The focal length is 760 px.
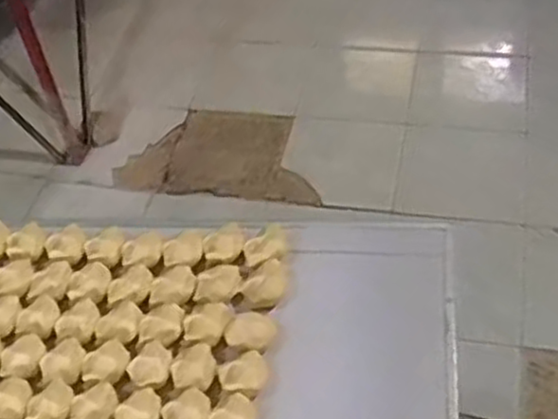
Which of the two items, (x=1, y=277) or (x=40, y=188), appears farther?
(x=40, y=188)

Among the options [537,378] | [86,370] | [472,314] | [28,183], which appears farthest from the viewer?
[28,183]

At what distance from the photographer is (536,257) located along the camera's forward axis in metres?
1.678

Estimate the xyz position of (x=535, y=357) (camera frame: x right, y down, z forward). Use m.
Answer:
(0.520, 0.300, 1.547)

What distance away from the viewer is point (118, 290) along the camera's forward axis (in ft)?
2.488

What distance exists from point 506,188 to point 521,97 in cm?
41.0

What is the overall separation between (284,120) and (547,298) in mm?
838

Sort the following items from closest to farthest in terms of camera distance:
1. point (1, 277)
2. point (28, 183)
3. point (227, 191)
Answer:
point (1, 277)
point (227, 191)
point (28, 183)

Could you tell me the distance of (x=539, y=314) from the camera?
1.679 meters

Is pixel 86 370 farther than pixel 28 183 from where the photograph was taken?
No

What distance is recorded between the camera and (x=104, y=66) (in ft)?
7.041

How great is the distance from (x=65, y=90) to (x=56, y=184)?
0.874 feet

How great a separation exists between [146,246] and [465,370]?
0.952 meters

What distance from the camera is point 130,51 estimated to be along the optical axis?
2373 millimetres

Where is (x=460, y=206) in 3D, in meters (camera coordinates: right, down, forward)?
(0.452, -0.009, 1.893)

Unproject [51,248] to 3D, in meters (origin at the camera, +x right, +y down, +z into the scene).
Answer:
(-0.241, 0.042, 0.807)

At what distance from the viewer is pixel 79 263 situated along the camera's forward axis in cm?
79.7

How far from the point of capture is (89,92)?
2110 millimetres

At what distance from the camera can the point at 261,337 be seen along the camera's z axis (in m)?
0.707

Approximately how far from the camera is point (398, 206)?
1.893 metres

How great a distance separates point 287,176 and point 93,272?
1.124m

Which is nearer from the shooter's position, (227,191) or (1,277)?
(1,277)

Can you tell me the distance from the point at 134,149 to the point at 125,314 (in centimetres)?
140.4
